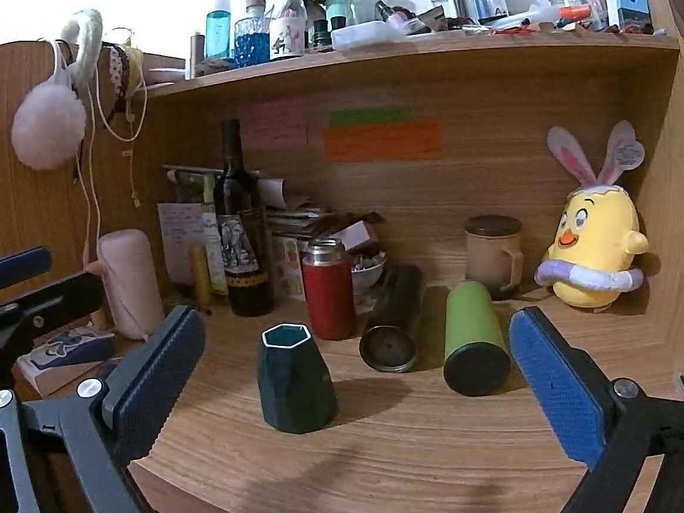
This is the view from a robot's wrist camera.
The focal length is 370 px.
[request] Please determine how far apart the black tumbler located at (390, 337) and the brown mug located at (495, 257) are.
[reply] The straight-line distance between the black tumbler located at (390, 337) and the brown mug located at (495, 257) is 21.9 cm.
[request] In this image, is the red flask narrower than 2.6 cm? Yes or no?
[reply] No.
